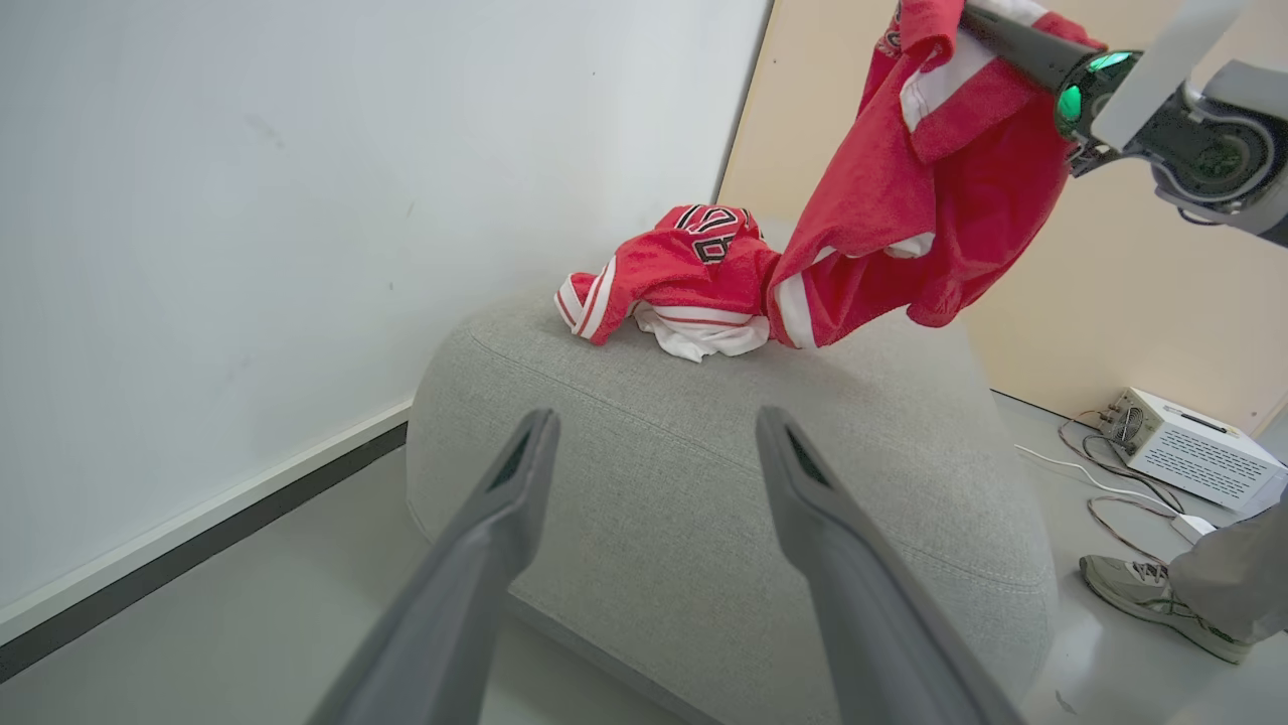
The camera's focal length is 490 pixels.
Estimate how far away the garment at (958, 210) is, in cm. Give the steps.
True size ~ 13.7 cm
Edge pixels: (835, 154), (1029, 243)
Apparent size = sqrt((1029 - 835)**2 + (243 - 154)**2) = 213 px
Distance from the camera = focal length * true size / apparent size = 490 * 13.7 / 213 = 31.5 cm
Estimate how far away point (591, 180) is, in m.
0.927
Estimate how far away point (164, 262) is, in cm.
37.9
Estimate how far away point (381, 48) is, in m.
0.472
